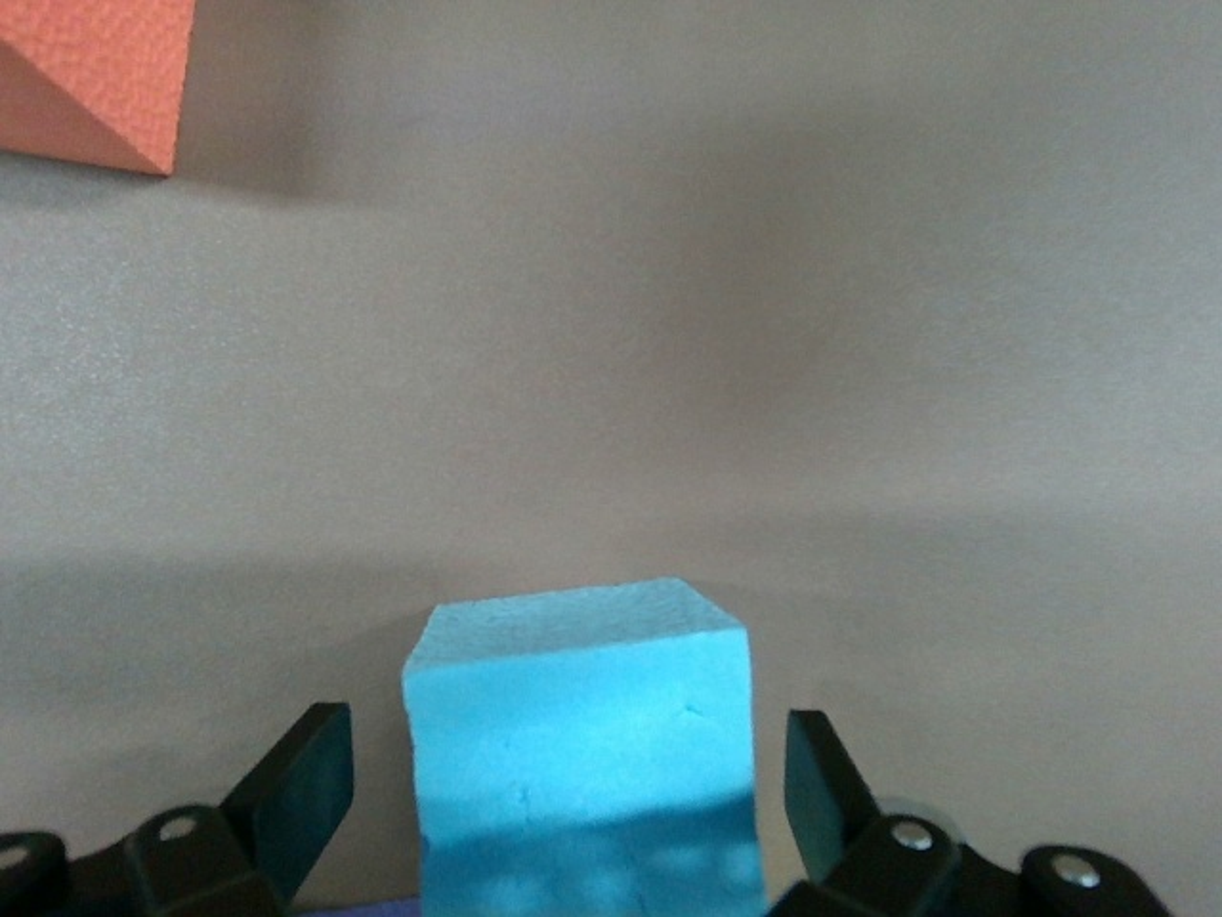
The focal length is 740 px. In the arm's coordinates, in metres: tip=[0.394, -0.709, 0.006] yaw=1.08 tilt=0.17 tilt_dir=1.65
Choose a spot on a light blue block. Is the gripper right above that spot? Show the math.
Light blue block: at (579, 736)
Where the gripper would land: (570, 746)
Error right in the picture ≈ -0.002 m
Error up in the picture ≈ 0.019 m
Picture right, in the arm's axes = (cos(yaw), sin(yaw)) = (cos(1.08), sin(1.08)) = (0.471, 0.882)
Picture up, in the arm's axes = (-sin(yaw), cos(yaw)) = (-0.882, 0.471)
Move = error right × picture right + error up × picture up = -0.002 × (0.471, 0.882) + 0.019 × (-0.882, 0.471) = (-0.018, 0.007) m
Target = tip + move = (0.394, -0.709) + (-0.018, 0.007) = (0.376, -0.702) m
Distance to move = √((-0.018)² + 0.007²) = 0.019 m
Lined up (within 0.02 m)? 0.019 < 0.02, so yes
